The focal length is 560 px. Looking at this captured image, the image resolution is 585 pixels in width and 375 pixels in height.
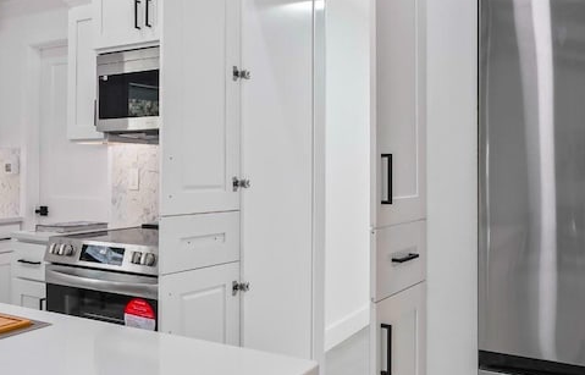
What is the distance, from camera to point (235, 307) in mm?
2608

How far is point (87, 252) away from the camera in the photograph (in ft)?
8.66

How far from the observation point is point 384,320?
5.91ft

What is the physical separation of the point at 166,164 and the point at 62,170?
2.45 metres

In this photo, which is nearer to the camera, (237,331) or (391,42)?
(391,42)

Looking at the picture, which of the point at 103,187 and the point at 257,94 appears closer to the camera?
the point at 257,94

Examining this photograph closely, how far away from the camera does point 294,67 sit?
3021mm

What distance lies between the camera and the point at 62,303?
2710 mm

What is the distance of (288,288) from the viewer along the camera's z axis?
2.94 m

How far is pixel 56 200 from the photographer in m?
4.28

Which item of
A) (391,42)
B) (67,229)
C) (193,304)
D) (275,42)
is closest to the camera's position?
(391,42)

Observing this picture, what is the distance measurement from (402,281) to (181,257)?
89cm

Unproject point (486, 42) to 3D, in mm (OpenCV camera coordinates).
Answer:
(688, -515, 1983)

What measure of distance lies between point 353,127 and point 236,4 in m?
2.54

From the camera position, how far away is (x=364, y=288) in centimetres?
522

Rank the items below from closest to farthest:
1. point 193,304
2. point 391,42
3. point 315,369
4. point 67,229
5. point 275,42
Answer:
point 315,369, point 391,42, point 193,304, point 275,42, point 67,229

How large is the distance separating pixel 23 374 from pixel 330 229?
143 inches

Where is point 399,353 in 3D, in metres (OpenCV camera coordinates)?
(0.36, 0.56, 1.90)

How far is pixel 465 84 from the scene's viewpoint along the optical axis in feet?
6.74

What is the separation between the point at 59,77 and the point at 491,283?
142 inches

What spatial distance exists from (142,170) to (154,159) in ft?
0.38

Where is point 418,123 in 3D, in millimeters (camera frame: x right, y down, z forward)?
(463, -234, 2067)
